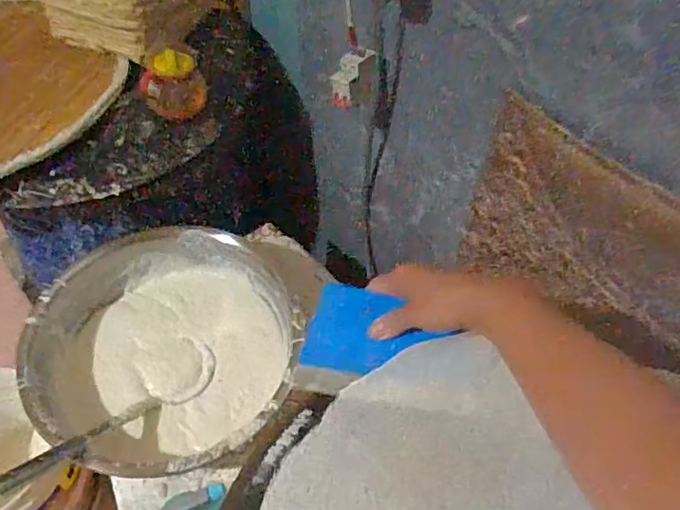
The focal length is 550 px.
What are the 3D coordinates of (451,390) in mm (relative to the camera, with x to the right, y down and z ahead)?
(104, 126, 526)

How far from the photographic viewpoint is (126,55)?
90.9 centimetres

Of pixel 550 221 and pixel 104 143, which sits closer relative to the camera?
pixel 550 221

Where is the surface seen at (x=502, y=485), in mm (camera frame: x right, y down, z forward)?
(137, 197, 483)

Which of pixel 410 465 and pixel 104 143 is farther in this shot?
pixel 104 143

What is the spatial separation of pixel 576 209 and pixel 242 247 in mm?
506

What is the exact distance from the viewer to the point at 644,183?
58.2 cm

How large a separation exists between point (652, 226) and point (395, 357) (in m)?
0.30

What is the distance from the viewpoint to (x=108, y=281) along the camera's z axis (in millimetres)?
857

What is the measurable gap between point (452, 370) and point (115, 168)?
2.021 feet

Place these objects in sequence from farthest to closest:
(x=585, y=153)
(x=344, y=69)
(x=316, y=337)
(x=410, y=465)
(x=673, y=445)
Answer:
(x=344, y=69) > (x=673, y=445) > (x=585, y=153) > (x=316, y=337) > (x=410, y=465)

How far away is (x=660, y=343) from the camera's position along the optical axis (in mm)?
668

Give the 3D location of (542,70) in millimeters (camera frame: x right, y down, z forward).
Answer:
(218, -200, 618)

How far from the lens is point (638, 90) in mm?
548

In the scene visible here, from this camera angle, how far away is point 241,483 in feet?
1.58

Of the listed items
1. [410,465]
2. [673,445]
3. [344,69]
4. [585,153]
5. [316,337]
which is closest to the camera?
[410,465]

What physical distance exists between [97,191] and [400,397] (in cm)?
58.6

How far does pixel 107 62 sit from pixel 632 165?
0.83 meters

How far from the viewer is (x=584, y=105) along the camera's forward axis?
1.939 feet

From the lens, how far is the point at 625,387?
0.73 metres

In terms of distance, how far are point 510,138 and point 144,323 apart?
0.60 meters

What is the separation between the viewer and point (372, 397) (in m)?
0.52
